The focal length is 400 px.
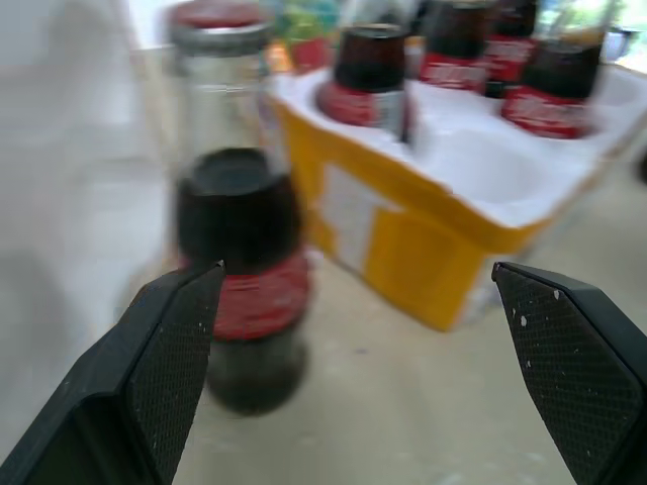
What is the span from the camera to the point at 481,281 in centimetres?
20.0

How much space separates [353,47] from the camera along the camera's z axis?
0.212 meters

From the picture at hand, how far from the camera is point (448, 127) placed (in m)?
0.246

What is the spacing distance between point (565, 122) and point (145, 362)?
0.257m

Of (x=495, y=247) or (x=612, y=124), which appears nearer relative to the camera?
(x=495, y=247)

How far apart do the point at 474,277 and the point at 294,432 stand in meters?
0.119

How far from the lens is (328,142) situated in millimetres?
224

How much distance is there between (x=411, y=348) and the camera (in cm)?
23.6

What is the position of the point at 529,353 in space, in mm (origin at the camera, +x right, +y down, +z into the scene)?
(45, 24, 87)

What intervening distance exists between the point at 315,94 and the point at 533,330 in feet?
0.640

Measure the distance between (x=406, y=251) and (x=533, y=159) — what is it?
0.090 metres

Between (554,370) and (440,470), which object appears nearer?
(554,370)

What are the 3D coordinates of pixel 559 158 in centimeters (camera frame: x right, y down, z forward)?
(13.5, -5.0, 22.6)

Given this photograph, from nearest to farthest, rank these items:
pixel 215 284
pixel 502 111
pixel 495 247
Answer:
pixel 215 284, pixel 495 247, pixel 502 111

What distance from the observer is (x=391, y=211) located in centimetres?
21.3

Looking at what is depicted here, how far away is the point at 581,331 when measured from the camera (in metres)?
0.070

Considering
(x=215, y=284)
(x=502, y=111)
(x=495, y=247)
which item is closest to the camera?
(x=215, y=284)

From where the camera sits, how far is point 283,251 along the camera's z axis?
141mm

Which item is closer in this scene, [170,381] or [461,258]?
[170,381]

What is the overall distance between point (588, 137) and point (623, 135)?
0.025 meters

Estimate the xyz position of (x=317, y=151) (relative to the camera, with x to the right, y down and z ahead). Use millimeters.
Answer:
(-3, -55, 233)

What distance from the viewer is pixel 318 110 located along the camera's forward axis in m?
0.233
